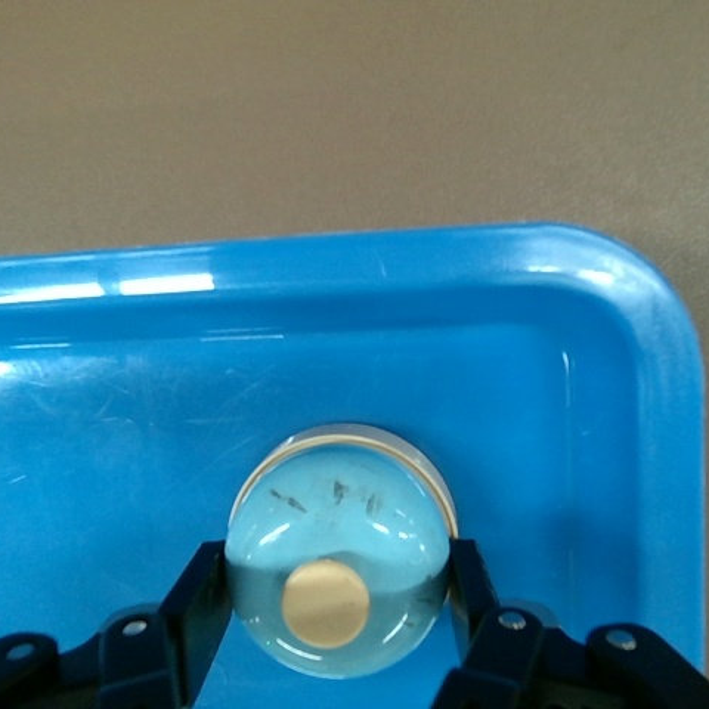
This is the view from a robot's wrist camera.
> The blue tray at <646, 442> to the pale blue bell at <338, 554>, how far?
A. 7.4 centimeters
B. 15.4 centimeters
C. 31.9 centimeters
A. 7.4 centimeters
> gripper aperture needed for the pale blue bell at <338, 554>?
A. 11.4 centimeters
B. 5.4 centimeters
B. 5.4 centimeters
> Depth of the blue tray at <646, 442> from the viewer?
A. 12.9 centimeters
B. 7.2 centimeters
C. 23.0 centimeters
A. 12.9 centimeters
